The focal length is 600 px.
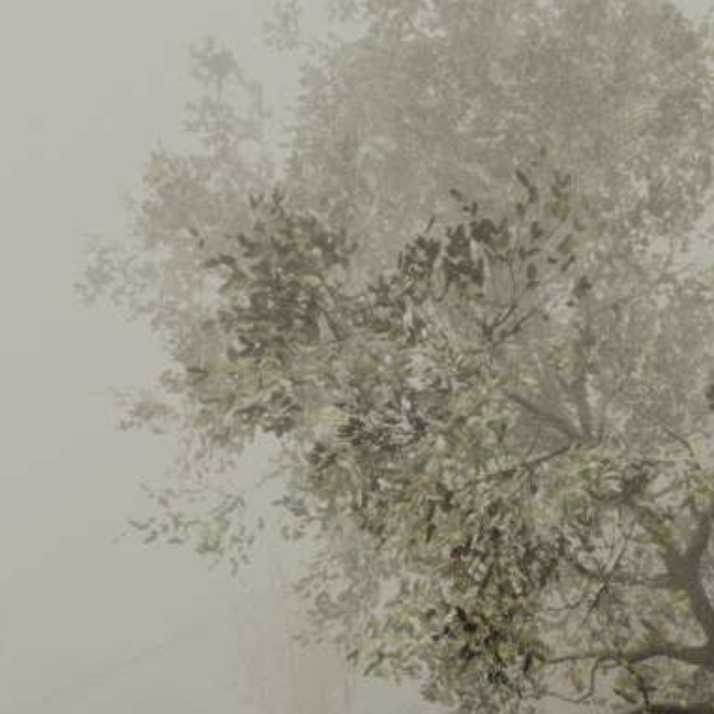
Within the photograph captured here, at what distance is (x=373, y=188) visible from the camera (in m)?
12.1

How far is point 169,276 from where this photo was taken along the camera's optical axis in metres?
9.69

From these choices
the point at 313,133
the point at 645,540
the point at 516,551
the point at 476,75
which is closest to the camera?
the point at 516,551

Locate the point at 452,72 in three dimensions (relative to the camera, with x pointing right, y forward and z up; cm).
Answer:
(135, 801, 399)

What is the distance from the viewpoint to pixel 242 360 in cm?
468

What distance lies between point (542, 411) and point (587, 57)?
4935 millimetres

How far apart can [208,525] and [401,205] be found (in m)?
5.54

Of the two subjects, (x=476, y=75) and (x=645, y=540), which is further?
(x=476, y=75)

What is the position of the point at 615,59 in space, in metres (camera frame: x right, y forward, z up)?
(3.48, 7.43, 4.04)

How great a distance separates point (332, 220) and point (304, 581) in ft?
21.8

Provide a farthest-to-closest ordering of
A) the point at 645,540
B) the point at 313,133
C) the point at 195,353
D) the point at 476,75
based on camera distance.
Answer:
the point at 313,133 → the point at 195,353 → the point at 476,75 → the point at 645,540

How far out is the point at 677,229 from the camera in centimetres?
731

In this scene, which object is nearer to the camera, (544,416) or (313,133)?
(544,416)

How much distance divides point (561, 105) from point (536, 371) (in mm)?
4304

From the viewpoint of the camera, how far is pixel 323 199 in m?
7.15

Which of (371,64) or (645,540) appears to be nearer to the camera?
(645,540)

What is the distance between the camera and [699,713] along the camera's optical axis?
709 centimetres

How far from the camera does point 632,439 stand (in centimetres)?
1152

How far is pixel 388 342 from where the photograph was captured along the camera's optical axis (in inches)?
214

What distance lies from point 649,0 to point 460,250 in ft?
16.5

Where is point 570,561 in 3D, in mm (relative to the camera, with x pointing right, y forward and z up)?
(2535, 6874, -2374)

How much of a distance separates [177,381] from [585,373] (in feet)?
18.6
